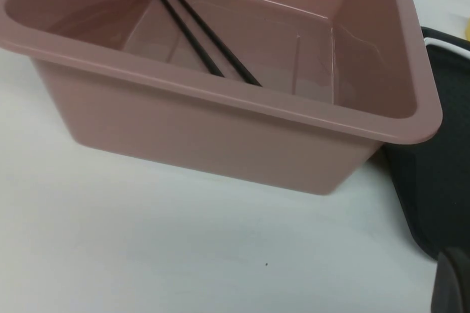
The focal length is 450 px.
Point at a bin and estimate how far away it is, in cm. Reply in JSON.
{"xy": [225, 95], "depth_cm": 20.1}
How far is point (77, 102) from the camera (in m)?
0.233
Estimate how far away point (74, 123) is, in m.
0.251
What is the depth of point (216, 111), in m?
0.226
